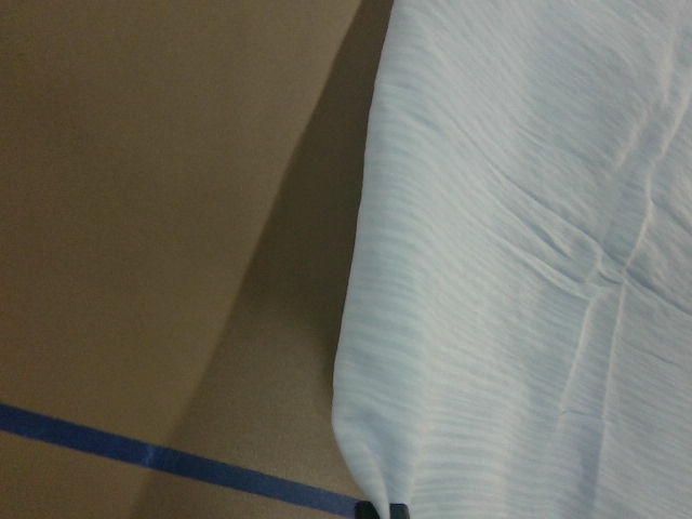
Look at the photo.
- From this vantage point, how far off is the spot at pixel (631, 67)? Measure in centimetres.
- 26.0 cm
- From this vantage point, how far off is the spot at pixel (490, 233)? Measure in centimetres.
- 24.0 cm
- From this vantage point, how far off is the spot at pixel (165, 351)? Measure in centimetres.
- 19.8 cm
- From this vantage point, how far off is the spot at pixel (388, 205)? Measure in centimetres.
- 20.2 cm
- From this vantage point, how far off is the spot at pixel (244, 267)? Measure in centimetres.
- 20.4 cm
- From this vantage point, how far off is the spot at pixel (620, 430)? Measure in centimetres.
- 28.5 cm
